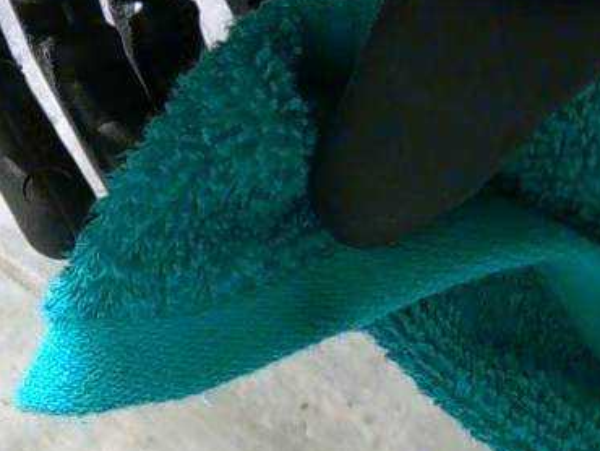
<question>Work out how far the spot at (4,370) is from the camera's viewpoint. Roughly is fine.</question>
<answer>approximately 722 mm</answer>
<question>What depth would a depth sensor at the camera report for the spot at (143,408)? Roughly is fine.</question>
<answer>approximately 731 mm</answer>
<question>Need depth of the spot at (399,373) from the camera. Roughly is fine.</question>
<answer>approximately 806 mm</answer>
